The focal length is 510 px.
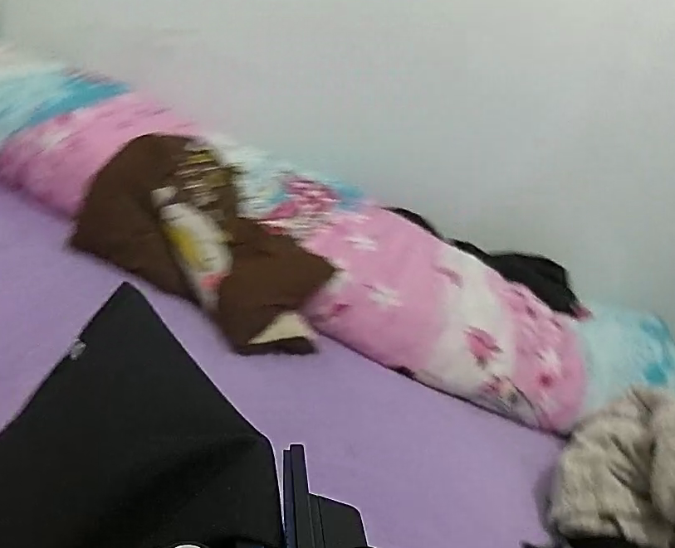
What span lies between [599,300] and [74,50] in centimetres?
142.0

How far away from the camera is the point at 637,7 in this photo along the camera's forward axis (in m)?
0.954

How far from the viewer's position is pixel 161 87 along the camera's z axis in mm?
1075

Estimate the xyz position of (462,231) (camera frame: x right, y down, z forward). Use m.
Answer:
(0.287, -0.101, 1.152)

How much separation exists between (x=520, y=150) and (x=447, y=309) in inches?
18.04

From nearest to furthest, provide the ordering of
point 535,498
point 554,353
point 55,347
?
point 55,347
point 535,498
point 554,353

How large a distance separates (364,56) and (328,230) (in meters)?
0.420

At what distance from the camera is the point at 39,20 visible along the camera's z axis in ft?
3.326

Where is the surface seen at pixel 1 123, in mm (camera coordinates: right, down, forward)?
(-623, -313, 798)

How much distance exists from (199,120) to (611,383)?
102.3 cm

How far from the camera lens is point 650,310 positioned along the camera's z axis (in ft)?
3.854

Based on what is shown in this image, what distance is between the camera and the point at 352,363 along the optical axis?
789 mm

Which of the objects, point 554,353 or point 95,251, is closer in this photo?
point 95,251

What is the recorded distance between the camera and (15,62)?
936 mm

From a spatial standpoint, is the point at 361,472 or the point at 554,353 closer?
the point at 361,472

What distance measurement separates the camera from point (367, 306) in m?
0.830

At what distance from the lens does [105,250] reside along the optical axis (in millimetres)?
710
